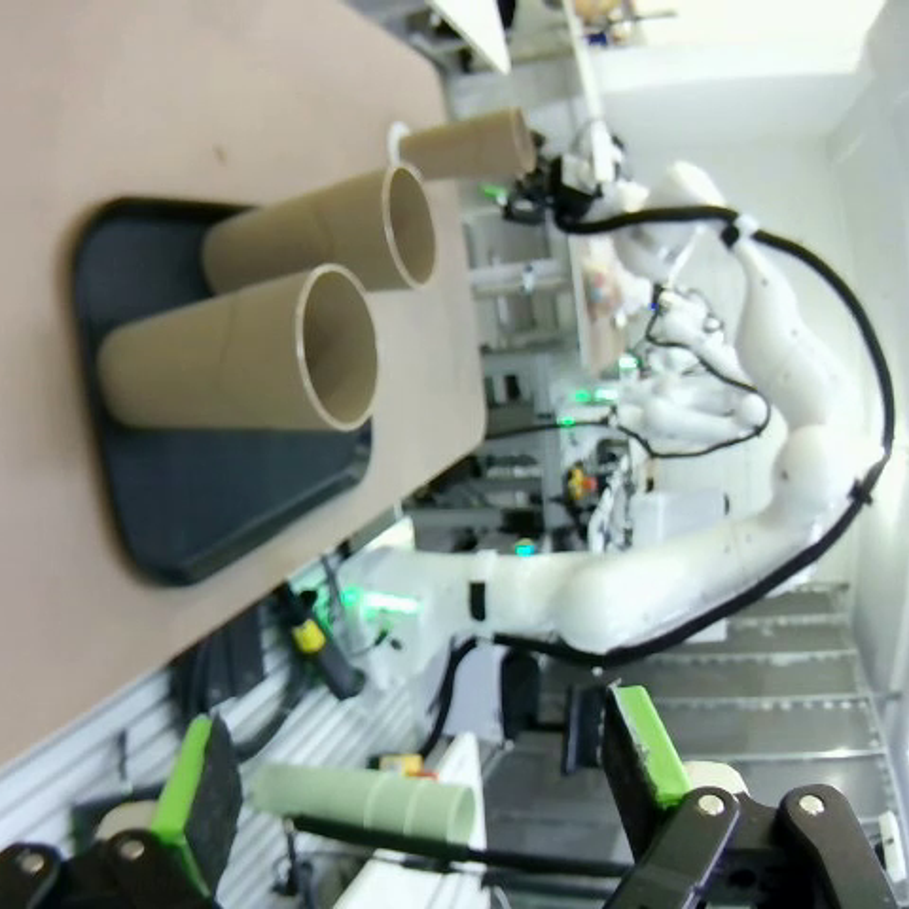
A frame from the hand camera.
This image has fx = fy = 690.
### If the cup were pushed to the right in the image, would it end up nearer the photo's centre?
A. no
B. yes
B

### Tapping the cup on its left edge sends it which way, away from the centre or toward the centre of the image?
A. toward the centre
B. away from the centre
A

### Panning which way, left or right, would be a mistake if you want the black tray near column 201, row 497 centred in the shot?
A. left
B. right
B

